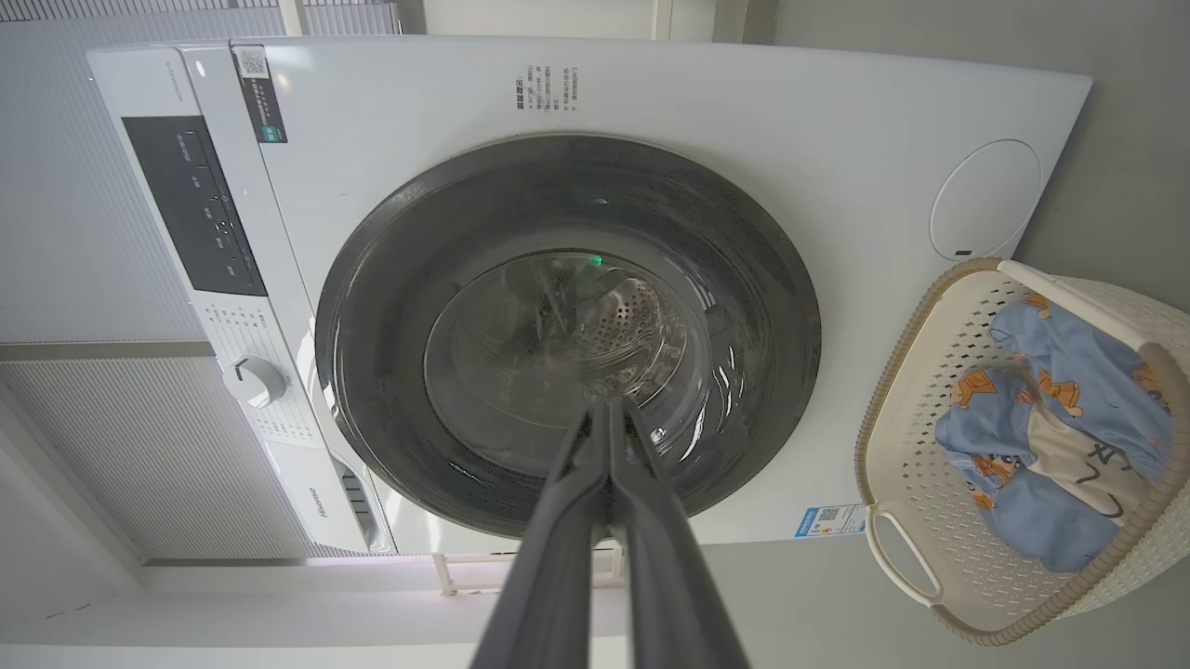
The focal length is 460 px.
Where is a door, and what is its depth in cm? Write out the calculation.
Position in the image: (390, 278)
Endpoints: (318, 363), (815, 298)
Span in the image = sqrt((815 - 318)^2 + (363 - 298)^2) = 501 px
Actual span: about 45.1 cm
Depth = focal length * actual span / span in the image = 460 * 45.1 / 501 = 41.4 cm
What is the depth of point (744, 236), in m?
0.375
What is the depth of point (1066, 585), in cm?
29.4
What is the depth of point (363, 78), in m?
0.329
